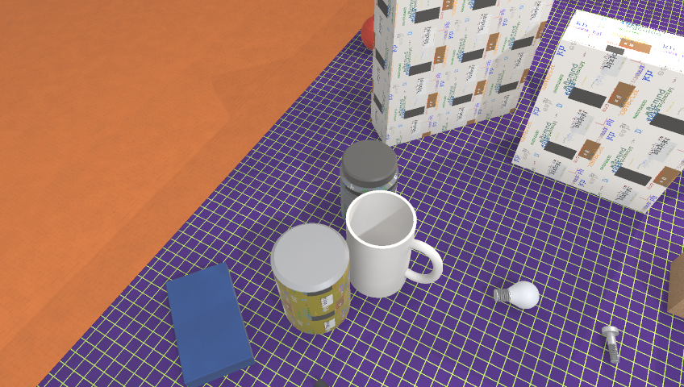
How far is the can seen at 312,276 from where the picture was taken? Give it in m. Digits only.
0.42
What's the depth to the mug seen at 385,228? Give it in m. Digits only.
0.53
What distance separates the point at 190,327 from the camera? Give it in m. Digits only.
0.49
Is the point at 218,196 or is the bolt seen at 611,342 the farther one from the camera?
point at 218,196
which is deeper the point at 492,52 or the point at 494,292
point at 492,52
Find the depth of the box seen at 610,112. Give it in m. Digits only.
0.51
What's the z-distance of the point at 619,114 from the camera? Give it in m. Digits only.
0.51
